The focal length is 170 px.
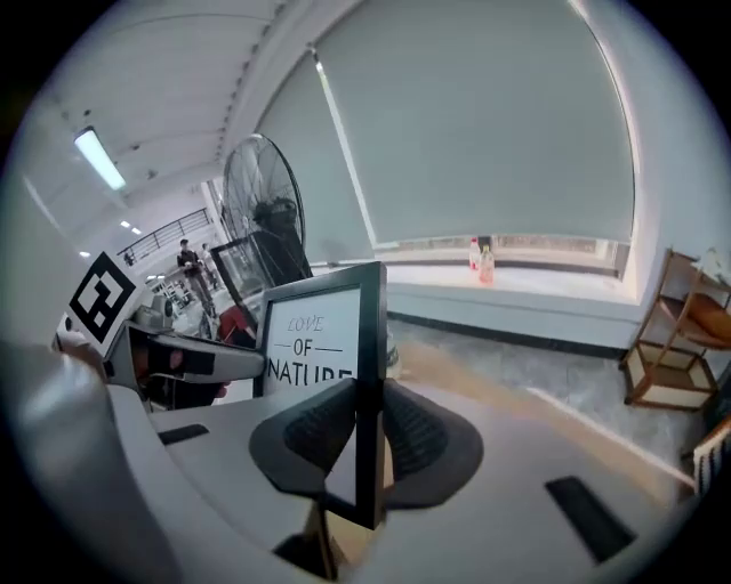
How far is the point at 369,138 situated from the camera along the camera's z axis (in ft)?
3.769

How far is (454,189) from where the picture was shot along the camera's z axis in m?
1.010

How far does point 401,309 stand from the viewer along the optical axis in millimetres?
1502

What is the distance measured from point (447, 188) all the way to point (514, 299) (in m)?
0.853

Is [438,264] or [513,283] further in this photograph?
[438,264]

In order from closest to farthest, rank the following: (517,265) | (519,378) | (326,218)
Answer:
(519,378)
(517,265)
(326,218)

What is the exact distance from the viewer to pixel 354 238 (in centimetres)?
182.3

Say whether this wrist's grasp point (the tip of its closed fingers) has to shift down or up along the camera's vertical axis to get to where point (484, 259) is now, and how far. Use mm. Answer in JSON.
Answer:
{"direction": "up", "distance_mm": 274}

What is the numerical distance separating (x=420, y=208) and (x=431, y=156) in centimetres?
38.4

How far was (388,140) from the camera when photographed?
1.081 meters

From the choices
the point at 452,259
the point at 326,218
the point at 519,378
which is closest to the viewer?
the point at 519,378

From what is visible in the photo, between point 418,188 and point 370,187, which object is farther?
point 370,187

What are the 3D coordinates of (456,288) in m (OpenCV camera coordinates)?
(0.582, -0.039, 1.063)

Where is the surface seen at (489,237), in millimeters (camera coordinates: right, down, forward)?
(856, -396, 1039)

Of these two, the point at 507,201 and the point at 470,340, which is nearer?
the point at 507,201

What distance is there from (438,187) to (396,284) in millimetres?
789

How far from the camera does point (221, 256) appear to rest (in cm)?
105.1

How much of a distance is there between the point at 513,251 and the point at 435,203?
691mm

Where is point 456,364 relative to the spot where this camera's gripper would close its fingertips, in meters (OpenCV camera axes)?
(0.296, 0.177, 0.399)

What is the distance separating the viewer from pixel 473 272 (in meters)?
1.131

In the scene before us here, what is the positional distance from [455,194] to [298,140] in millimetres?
1872

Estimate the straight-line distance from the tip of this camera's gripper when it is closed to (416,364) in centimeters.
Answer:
51.1

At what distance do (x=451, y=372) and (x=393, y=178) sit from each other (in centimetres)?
139.8

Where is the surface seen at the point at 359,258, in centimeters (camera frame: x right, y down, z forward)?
(-9.4, -40.1, 191.8)

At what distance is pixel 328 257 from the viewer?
2262mm

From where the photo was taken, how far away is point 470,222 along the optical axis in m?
1.050

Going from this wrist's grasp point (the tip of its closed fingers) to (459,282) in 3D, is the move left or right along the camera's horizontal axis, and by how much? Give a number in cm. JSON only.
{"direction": "right", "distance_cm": 62.4}
